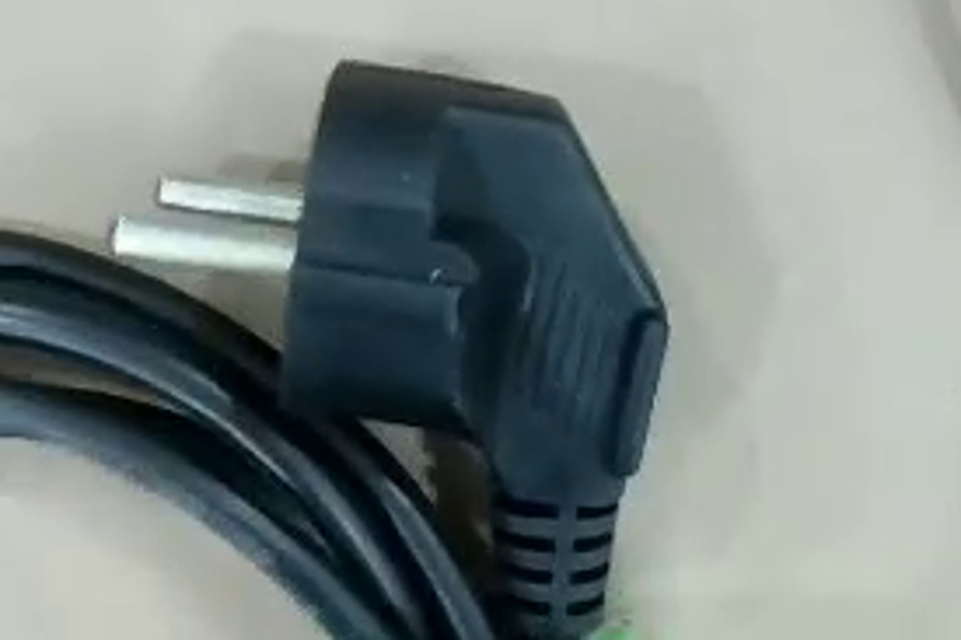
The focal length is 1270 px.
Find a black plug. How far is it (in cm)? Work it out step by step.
Location: (473, 302)
Endpoints: (359, 419), (596, 171)
Size in pixels = √((596 - 359)² + (419 - 171)²) = 343 px
Actual size ≈ 3.4 cm
Distance from the camera = focal length · actual size / size in pixels = 1270 · 3.4 / 343 = 12.6 cm
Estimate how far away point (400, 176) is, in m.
0.12
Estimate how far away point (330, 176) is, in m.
0.12
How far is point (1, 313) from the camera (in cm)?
13.5
